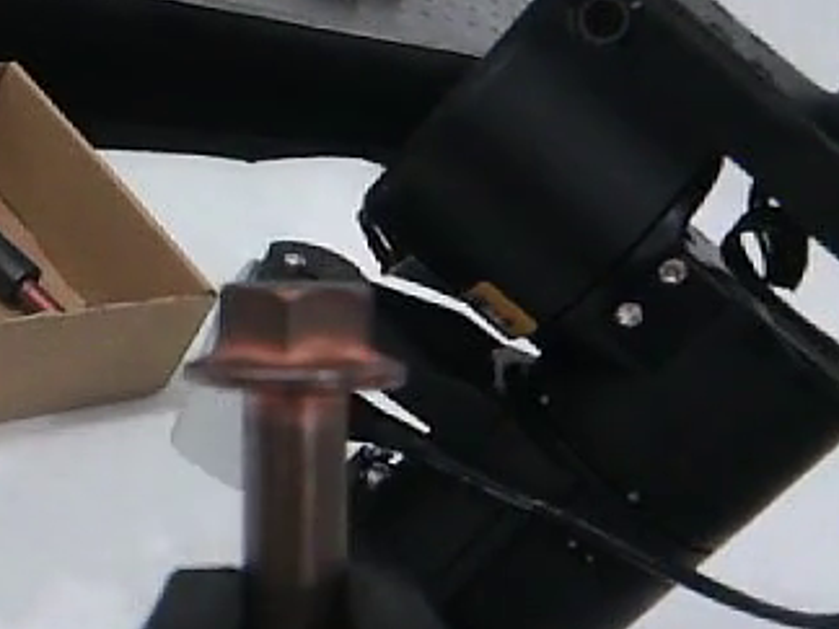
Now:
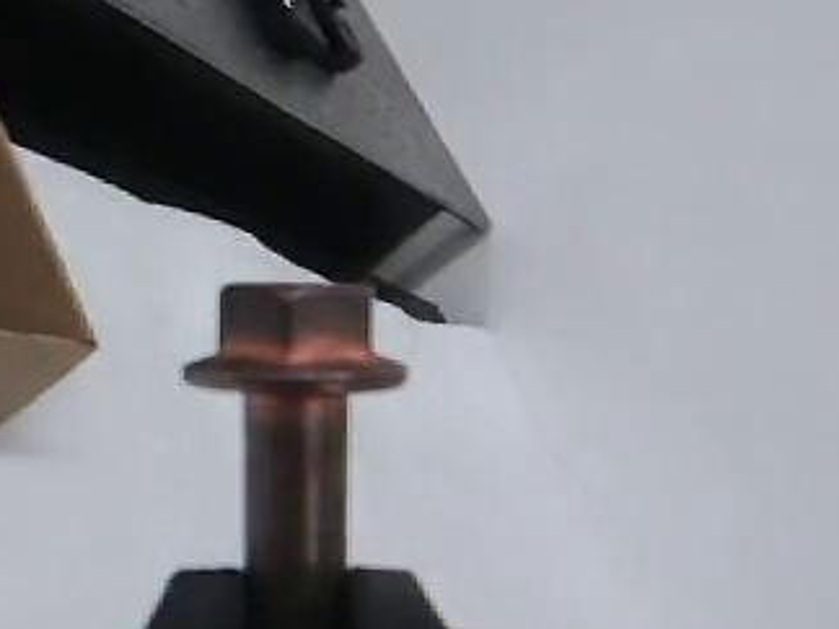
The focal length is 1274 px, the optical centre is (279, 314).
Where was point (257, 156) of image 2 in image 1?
[345, 84]
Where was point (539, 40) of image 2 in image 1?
out of view
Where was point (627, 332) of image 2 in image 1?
hidden
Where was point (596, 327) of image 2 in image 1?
hidden
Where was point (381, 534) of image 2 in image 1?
hidden
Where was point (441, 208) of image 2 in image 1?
hidden
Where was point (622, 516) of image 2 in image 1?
[821, 302]
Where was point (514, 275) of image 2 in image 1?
hidden
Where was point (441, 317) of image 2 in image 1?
hidden
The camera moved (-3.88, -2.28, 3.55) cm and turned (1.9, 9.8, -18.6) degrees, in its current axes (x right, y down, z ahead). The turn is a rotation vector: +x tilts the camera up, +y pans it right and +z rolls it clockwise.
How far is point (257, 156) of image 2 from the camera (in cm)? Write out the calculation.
In image 1: (345, 84)
Lens distortion: small
With the camera's turn undone = (345, 84) rotated by (-1.9, -9.8, 18.6) degrees = (194, 124)
Disparity in x = 194 − 257 = -63 px
Pixels from centre = 194 − 279 = -85 px
Depth = (focal length × move right − pixels from centre × move ahead) / disparity = (1274 × (-3.88) − (-85) × 3.55) / (-63) = (-4943.12 − (-301.75)) / (-63) = -4641.37 / (-63) = 73.7 cm
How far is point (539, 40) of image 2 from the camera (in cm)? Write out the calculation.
In image 1: out of view, so can't triangulate
Estimated depth ≈ 96.6 cm
